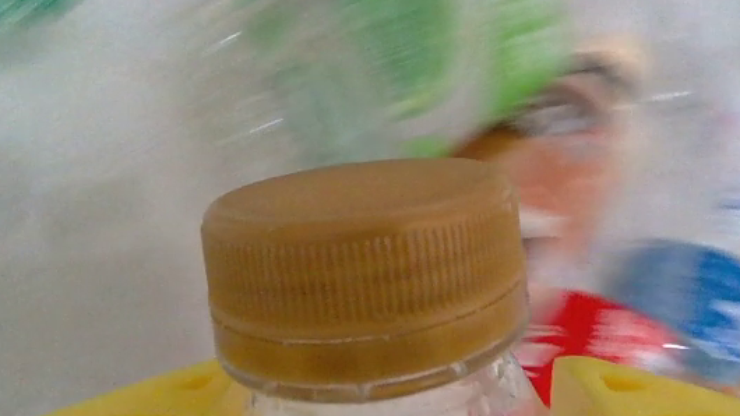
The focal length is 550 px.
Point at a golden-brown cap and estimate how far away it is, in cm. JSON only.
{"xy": [367, 279], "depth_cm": 6.1}
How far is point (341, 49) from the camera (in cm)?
12.6
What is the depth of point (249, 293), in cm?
6.5
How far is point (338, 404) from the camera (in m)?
0.065
